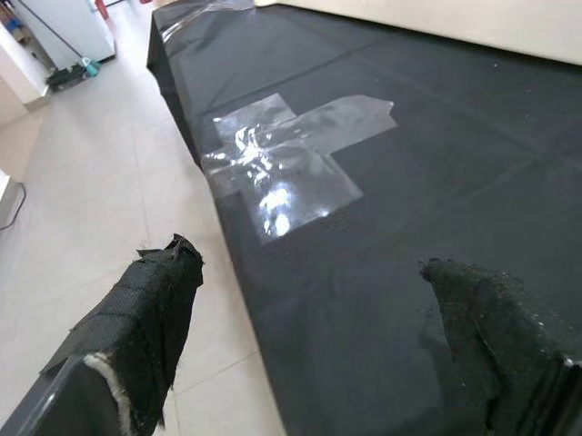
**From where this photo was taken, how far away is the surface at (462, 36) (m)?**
0.290m

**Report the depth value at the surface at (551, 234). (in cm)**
16.2cm

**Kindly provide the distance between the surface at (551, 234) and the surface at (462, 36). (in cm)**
19.9cm

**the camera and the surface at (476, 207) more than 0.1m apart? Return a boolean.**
true

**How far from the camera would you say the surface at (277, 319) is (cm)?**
16.7cm

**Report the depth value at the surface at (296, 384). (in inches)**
5.7in

